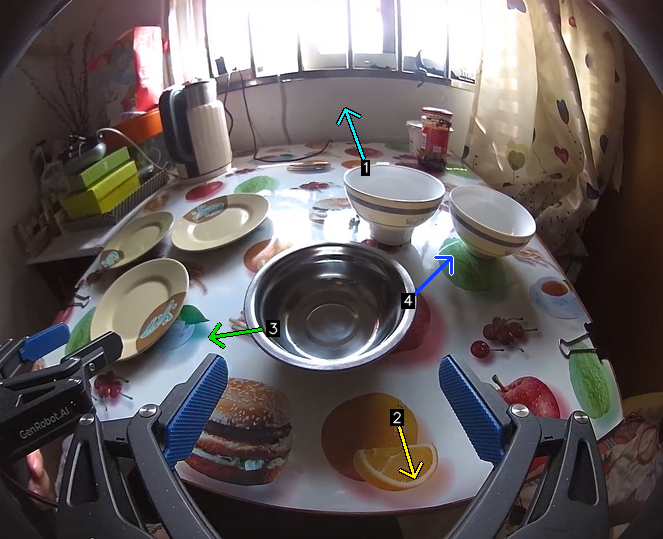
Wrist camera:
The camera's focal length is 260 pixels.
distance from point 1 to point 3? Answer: about 68.7 cm
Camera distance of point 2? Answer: about 12.1 cm
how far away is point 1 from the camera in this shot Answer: about 60.6 cm
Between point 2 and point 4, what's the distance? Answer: about 23.2 cm
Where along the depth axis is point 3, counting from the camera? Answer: about 20.8 cm
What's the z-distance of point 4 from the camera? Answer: about 27.2 cm
